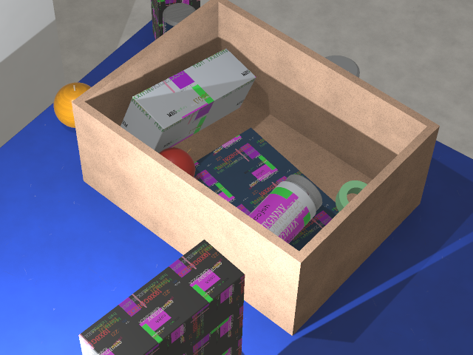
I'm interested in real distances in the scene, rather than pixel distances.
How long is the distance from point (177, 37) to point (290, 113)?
0.217 metres

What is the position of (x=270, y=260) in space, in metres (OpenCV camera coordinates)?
(0.043, 0.104, 1.289)

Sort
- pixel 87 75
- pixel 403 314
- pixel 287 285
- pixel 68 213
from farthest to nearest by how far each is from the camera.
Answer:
pixel 87 75
pixel 68 213
pixel 403 314
pixel 287 285

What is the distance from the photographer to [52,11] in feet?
6.759

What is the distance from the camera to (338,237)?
130.2cm

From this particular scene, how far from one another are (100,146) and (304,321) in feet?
1.206

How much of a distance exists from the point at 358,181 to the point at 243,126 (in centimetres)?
22.8

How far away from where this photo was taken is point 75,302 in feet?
4.593

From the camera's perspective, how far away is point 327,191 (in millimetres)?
1527

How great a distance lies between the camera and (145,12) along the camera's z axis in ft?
8.900

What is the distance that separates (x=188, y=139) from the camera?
5.208 feet

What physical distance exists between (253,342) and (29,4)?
3.055 feet

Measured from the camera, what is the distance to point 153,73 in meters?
1.504

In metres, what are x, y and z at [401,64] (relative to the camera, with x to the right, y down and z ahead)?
(0.418, -0.285, 2.607)

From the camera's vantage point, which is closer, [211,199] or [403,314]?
[211,199]

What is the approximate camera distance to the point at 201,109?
4.834 feet

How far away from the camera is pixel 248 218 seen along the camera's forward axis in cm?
128.3

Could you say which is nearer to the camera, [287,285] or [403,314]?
[287,285]

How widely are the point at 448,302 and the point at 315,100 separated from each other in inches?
13.82

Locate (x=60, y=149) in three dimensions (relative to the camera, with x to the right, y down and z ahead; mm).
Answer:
(-268, -43, 1574)

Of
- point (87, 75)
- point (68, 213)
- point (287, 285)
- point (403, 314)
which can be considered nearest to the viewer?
point (287, 285)

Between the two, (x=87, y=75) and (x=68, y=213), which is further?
(x=87, y=75)

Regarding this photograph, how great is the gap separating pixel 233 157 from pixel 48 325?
36.9cm
